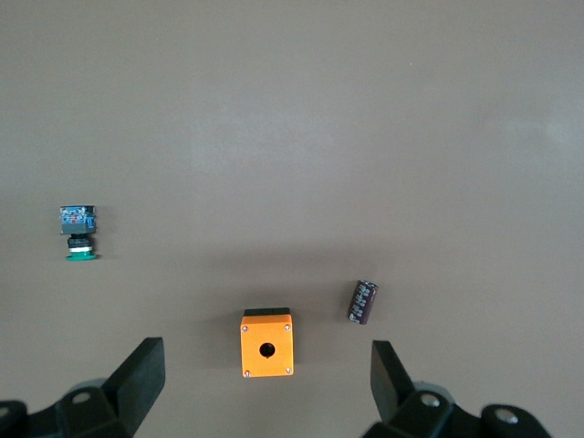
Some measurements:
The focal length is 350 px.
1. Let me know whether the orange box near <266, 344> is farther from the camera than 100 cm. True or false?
False.
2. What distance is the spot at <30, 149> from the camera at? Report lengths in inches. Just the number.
19.9
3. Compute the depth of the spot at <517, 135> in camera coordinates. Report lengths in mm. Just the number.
547
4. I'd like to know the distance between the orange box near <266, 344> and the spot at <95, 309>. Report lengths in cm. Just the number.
27.0
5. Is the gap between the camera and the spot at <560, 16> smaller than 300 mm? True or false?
False.
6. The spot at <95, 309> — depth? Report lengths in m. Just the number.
0.536
